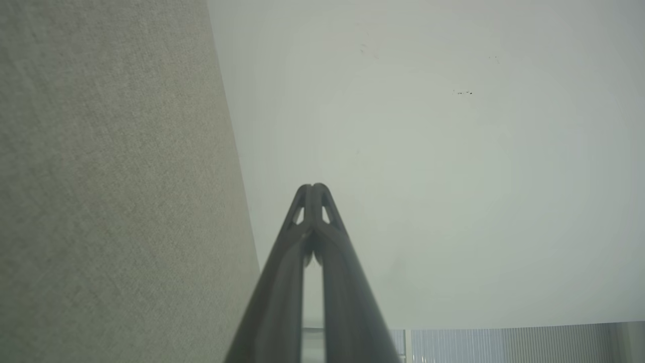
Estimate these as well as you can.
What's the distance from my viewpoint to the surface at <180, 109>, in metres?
0.227 metres
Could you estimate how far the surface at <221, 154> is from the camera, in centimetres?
32.1 centimetres
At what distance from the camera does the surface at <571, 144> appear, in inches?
20.6 inches
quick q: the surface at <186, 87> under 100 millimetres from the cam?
No
